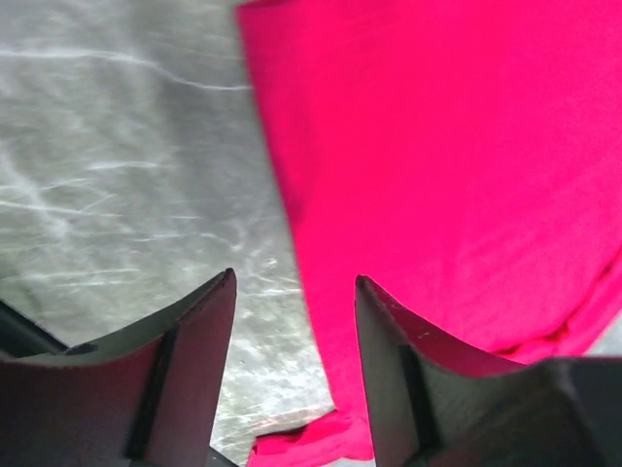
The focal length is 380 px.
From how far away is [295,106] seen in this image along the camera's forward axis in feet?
0.536

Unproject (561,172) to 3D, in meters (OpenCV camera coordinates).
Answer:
(0.164, -0.041, 0.245)

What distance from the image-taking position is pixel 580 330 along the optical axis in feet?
1.459

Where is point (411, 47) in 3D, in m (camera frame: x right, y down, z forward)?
(0.043, -0.080, 0.159)

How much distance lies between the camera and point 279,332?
282 millimetres

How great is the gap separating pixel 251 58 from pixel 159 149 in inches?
2.11

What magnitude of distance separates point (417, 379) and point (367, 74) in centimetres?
13.6

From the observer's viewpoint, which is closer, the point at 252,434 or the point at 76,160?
the point at 76,160

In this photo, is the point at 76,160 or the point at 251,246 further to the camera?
the point at 251,246

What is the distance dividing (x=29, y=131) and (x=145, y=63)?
0.051 metres

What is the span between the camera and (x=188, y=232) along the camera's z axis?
19.5 centimetres

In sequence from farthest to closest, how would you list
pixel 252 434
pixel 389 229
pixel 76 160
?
pixel 252 434 > pixel 389 229 > pixel 76 160

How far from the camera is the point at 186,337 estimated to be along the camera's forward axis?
93mm

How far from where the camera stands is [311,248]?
0.228 meters

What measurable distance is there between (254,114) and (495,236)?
0.201 meters

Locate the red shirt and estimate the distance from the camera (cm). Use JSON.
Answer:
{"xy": [437, 146], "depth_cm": 20.1}

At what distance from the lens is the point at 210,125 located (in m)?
0.160

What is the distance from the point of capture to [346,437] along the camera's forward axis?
476mm
